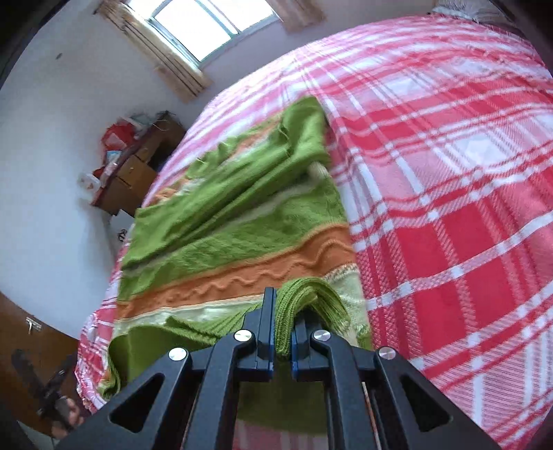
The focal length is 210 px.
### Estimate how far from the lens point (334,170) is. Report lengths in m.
roughly 0.189 m

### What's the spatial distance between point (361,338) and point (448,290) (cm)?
roughly 5.8 cm

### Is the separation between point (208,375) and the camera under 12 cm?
yes

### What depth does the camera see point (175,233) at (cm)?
roughly 27.7 cm

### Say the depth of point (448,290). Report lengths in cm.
roughly 8.8 cm

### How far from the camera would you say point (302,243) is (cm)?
roughly 15.6 cm

